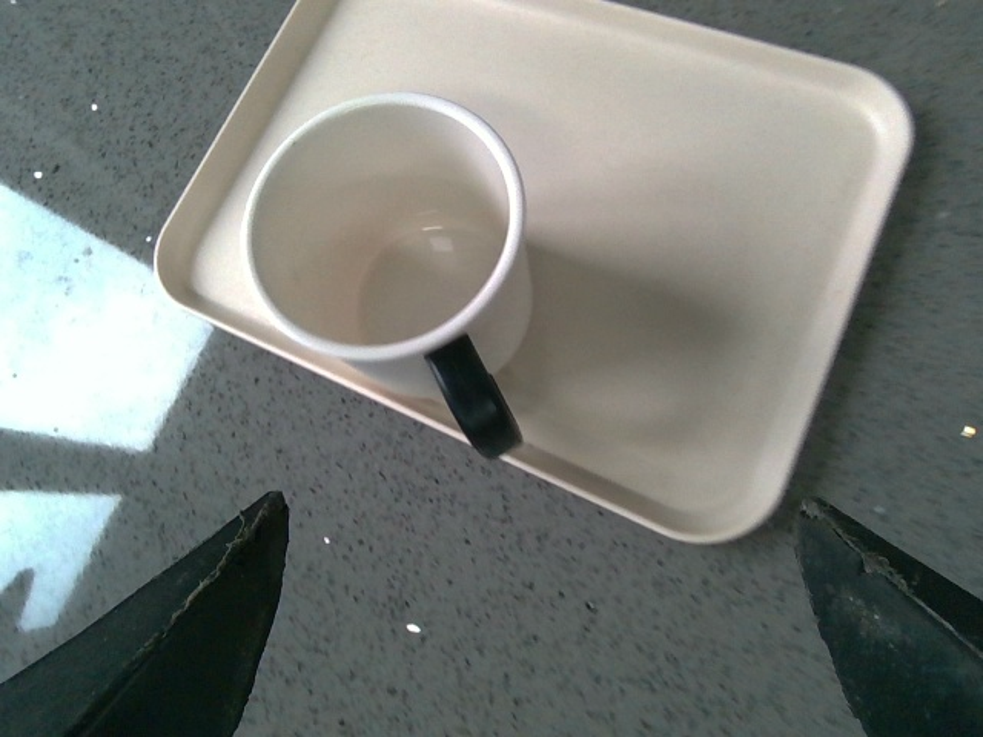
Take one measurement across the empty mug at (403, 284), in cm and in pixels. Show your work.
Physical size ≈ 8.8 cm
Edges: (354, 366), (495, 134)
Size in the image = √((495 − 354)² + (366 − 134)²) = 271 px
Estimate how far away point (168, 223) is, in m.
0.300
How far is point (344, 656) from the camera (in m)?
0.252
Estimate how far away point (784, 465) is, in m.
0.238
